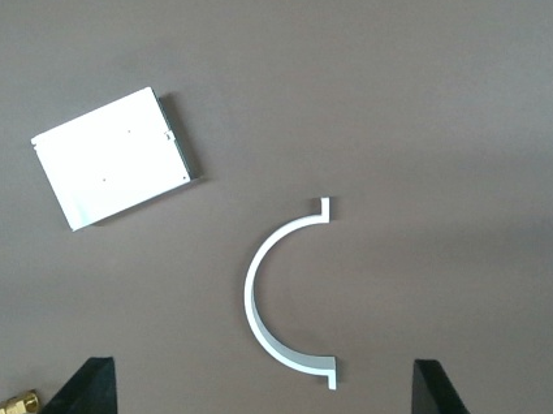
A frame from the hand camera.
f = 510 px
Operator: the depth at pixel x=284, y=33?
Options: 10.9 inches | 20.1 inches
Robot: 20.1 inches
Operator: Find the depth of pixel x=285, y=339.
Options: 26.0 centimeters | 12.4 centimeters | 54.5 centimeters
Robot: 54.5 centimeters
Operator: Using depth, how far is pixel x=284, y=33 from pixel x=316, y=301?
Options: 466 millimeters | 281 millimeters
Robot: 281 millimeters
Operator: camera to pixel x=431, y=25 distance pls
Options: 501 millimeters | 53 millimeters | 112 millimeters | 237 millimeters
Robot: 501 millimeters
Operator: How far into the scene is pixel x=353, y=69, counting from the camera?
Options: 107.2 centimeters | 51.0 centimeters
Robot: 51.0 centimeters
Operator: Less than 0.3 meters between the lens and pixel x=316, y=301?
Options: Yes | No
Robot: No
